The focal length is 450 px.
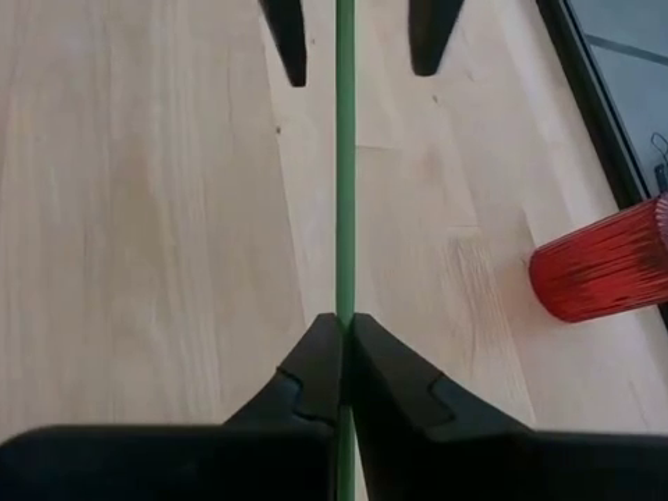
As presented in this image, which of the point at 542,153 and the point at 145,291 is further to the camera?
the point at 542,153

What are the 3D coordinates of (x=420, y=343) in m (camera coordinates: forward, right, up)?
(0.264, 0.050, -0.054)

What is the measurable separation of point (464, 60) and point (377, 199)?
17.5 centimetres

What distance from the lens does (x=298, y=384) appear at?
0.068m

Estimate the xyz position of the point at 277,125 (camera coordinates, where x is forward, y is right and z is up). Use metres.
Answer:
(0.276, -0.035, 0.077)

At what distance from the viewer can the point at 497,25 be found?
16.62 inches

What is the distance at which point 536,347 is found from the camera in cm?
30.1

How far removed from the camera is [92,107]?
0.229m

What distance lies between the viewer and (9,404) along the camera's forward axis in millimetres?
171

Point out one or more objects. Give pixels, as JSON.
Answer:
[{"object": "stem", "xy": [344, 166]}]

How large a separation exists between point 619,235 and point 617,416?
0.129m

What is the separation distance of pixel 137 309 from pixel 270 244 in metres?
0.077

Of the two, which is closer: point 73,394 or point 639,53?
point 73,394

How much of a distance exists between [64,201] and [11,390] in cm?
8.8

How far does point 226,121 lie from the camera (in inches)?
10.30

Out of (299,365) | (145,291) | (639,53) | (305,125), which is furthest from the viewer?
(639,53)

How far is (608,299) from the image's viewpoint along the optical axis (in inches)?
11.19

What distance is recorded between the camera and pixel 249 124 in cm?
26.8
